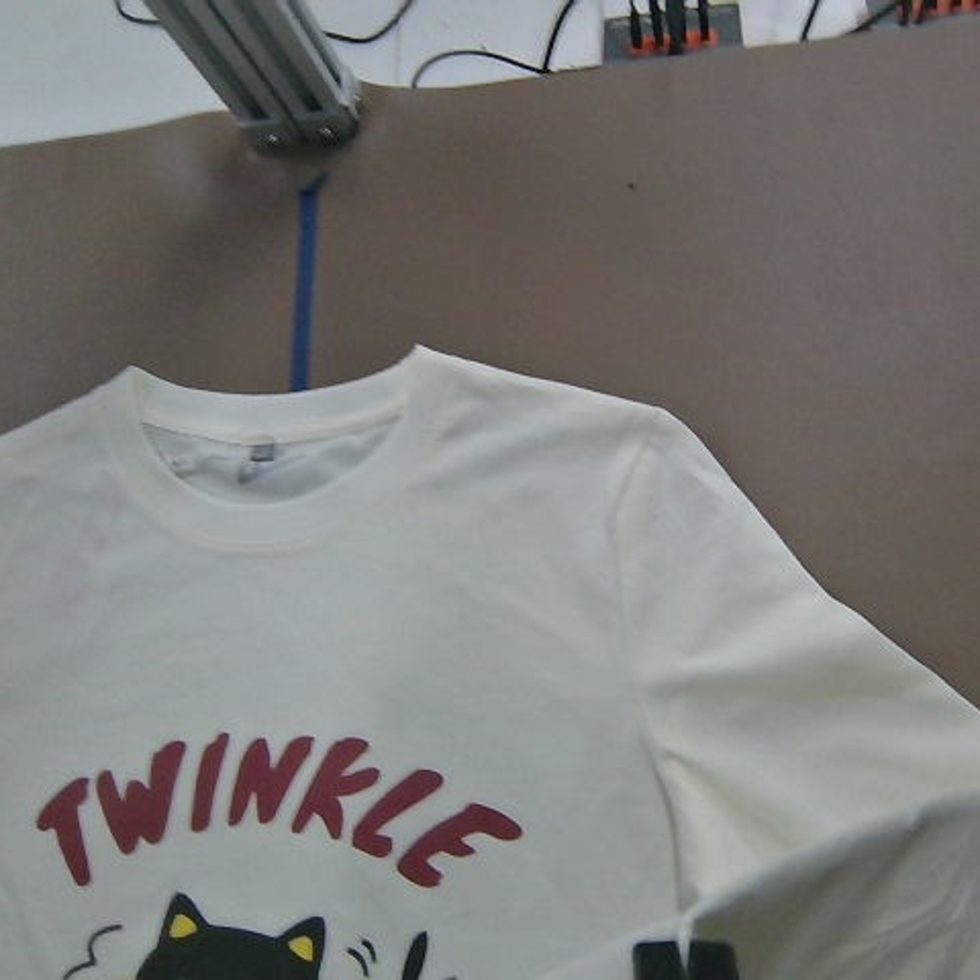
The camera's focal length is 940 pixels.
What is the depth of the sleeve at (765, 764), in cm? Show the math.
True size ≈ 13.6 cm
Endpoints: (679, 860), (883, 635)
Apparent size = √((883 − 679)² + (860 − 635)²) = 304 px
Depth = focal length × true size / apparent size = 940 × 13.6 / 304 = 42.1 cm
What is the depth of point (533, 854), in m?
0.423
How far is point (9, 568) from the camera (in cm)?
50.2
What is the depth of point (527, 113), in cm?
53.8
